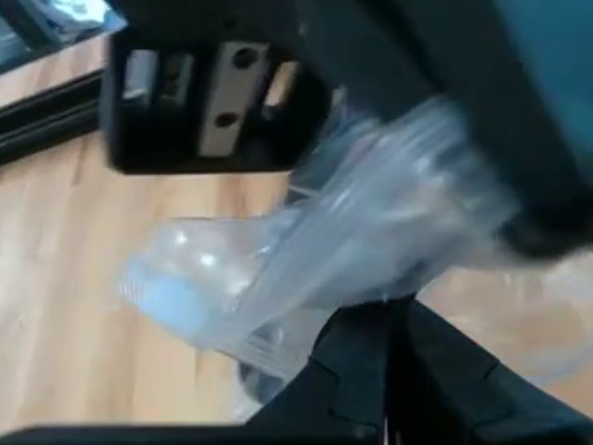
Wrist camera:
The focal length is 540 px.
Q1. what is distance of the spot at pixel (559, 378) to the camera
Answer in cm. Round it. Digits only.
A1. 25

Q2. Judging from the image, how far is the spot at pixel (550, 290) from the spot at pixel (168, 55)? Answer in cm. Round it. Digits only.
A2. 24

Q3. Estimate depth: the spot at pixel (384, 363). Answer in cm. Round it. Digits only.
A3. 7

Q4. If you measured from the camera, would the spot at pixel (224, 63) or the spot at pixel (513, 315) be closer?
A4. spot at pixel (224, 63)

